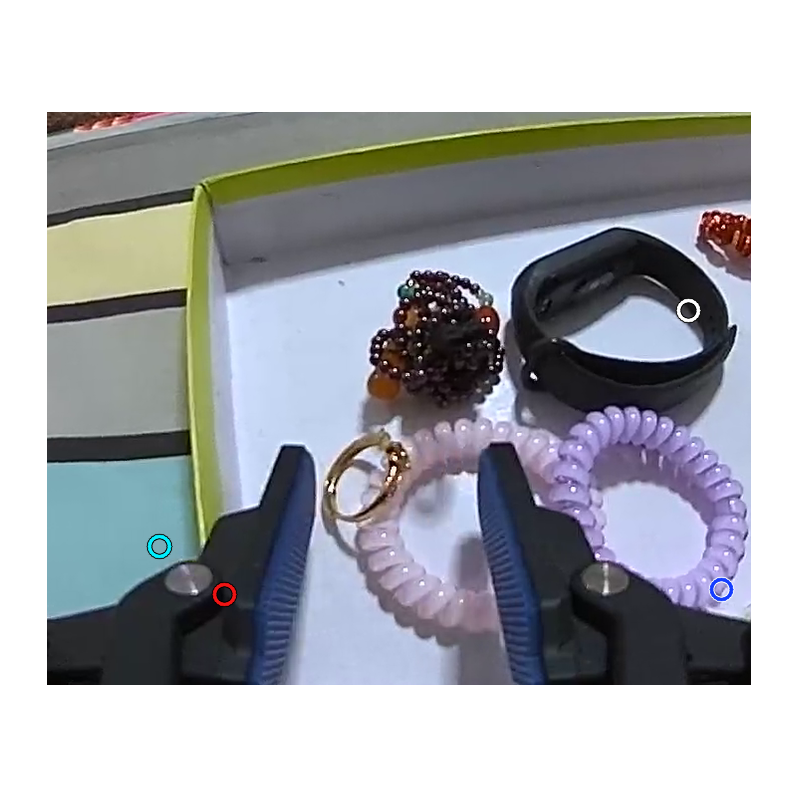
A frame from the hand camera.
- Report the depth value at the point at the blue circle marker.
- 0.124 m
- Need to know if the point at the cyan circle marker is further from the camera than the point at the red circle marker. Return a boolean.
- True
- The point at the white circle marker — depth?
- 0.173 m
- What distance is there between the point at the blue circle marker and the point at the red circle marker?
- 0.109 m
